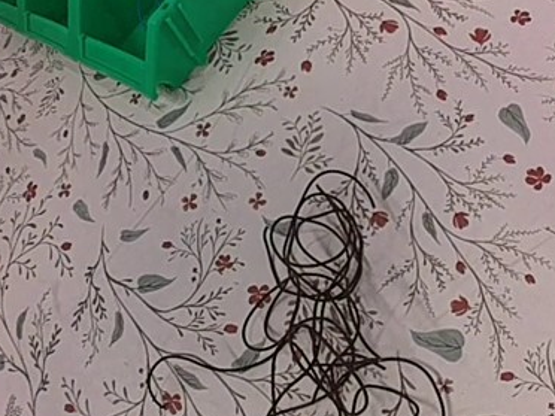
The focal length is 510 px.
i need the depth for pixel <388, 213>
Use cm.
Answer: 32.8 cm
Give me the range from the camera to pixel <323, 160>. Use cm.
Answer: 35.8 cm
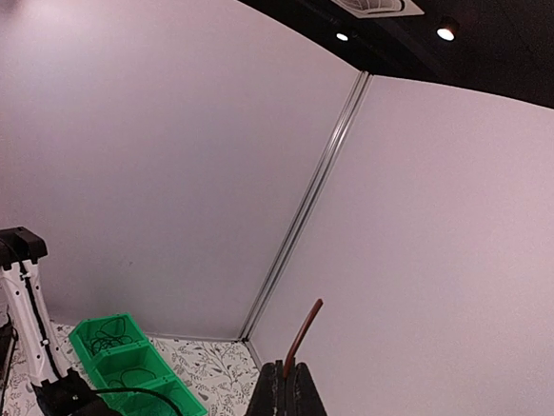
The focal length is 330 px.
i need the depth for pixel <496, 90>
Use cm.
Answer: 283.7 cm
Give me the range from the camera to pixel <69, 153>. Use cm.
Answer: 65.0 cm
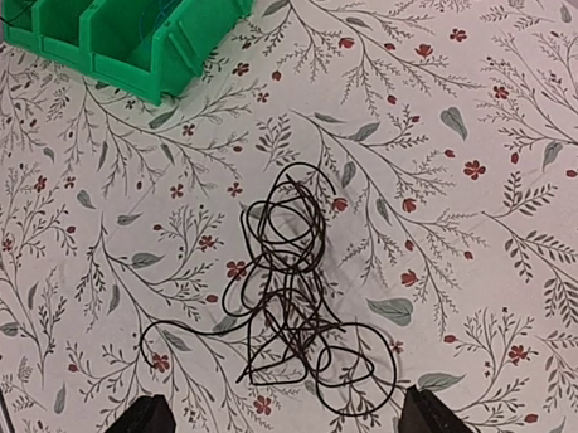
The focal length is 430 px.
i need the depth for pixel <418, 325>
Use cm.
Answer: 28.4 cm
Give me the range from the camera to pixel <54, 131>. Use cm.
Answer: 43.8 cm
